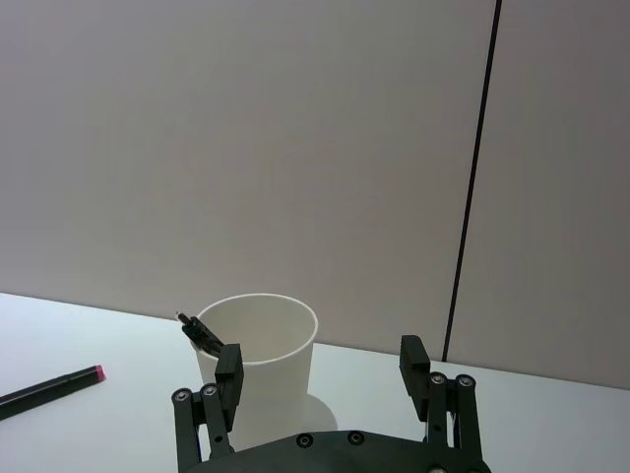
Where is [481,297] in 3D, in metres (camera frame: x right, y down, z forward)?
(0.166, 0.059, 0.378)

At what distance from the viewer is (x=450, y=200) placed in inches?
13.93

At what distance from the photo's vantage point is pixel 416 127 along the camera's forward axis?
0.34 meters

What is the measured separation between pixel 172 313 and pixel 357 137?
1.037ft

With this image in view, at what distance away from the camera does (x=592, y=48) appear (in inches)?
11.34

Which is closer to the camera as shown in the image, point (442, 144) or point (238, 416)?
point (238, 416)

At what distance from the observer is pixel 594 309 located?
1.165 feet

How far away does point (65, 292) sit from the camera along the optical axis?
1.706 ft

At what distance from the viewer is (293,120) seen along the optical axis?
36.6 centimetres

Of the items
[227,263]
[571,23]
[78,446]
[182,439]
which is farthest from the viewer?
[227,263]

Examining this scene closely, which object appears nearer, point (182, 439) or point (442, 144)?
point (182, 439)

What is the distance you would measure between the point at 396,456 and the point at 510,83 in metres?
0.31

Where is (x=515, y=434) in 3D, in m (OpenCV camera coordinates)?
(0.174, 0.168, 0.328)

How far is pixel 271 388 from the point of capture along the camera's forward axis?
244 mm

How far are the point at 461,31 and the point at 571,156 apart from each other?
136 mm

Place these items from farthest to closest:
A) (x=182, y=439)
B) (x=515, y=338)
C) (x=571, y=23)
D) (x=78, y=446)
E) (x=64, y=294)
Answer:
(x=64, y=294) > (x=515, y=338) > (x=78, y=446) > (x=571, y=23) > (x=182, y=439)

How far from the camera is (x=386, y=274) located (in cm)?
39.6

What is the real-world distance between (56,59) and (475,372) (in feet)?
1.80

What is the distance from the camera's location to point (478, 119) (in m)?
0.33

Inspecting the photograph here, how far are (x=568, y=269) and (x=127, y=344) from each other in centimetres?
46.2

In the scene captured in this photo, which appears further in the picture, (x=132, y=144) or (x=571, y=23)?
(x=132, y=144)

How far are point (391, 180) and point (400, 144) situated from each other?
34 mm

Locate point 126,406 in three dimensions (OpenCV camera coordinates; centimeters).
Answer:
(-17.1, 15.6, 35.5)
